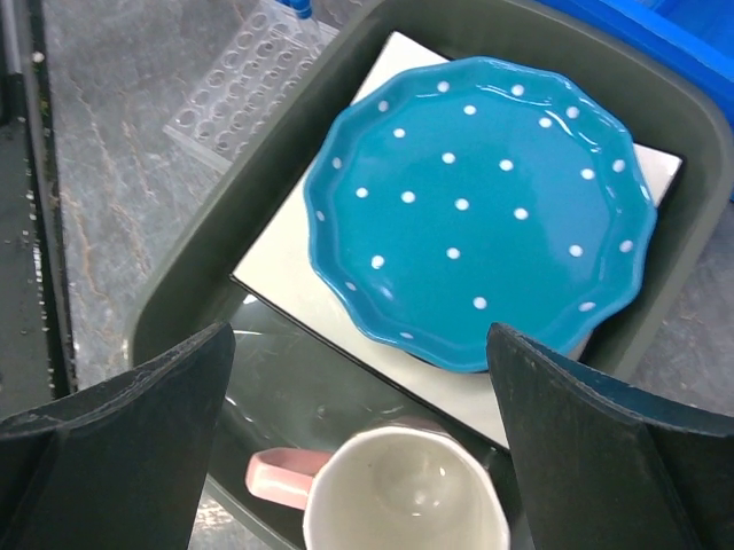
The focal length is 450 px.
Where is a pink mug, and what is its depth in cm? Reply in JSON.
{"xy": [407, 499], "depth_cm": 27.8}
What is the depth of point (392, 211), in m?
0.277
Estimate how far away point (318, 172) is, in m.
0.275
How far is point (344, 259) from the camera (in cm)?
26.9
